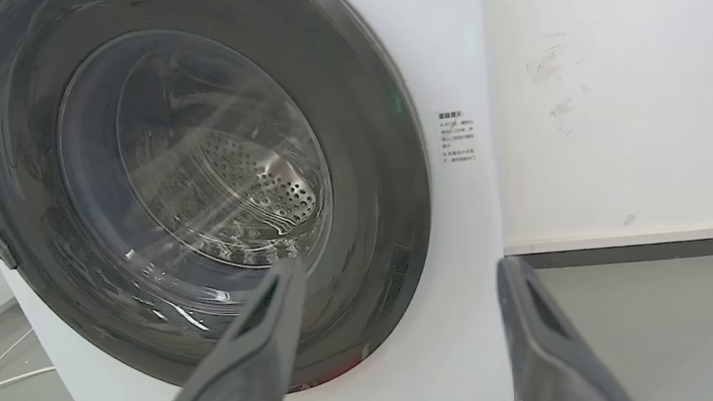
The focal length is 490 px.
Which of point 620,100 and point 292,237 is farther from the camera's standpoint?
point 620,100

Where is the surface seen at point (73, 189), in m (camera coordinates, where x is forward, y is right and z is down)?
(0.566, -0.314, -0.011)

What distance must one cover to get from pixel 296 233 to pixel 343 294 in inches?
4.76

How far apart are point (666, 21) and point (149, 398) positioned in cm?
105.6

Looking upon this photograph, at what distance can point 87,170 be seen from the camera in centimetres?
57.6

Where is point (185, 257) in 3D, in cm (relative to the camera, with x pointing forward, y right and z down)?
(62.6, -21.4, 7.3)

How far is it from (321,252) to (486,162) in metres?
0.185

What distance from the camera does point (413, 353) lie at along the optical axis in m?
0.537

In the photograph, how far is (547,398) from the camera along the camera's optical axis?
0.079 metres

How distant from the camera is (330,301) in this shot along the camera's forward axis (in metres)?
0.494

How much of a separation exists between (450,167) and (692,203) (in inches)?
32.18

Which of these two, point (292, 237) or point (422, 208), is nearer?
point (422, 208)

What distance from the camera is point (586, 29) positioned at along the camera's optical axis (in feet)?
2.965

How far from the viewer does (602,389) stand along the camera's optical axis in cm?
7.1

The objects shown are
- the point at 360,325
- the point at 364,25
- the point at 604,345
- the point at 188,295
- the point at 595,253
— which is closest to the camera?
the point at 364,25

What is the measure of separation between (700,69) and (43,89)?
3.389 feet

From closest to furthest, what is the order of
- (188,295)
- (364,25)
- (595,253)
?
(364,25)
(188,295)
(595,253)

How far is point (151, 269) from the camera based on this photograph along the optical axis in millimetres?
602

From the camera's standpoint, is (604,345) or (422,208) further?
(604,345)

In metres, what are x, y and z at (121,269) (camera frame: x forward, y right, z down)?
(0.583, -0.274, 0.082)

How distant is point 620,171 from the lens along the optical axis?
3.234 ft

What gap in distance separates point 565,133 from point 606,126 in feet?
0.258

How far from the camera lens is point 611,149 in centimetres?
97.1
